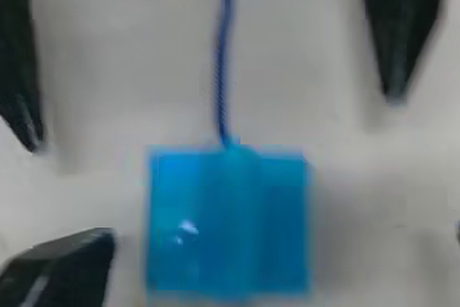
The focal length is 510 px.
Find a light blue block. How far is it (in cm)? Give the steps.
Pixel: (228, 212)
Opposite edges: (148, 224), (307, 224)
Apparent size = 307 - 148 = 159 px
Actual size ≈ 3.2 cm
Depth = focal length · actual size / apparent size = 510 · 3.2 / 159 = 10.3 cm
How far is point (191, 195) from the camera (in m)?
0.103
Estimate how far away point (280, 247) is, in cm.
10.4
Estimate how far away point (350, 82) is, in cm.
11.9
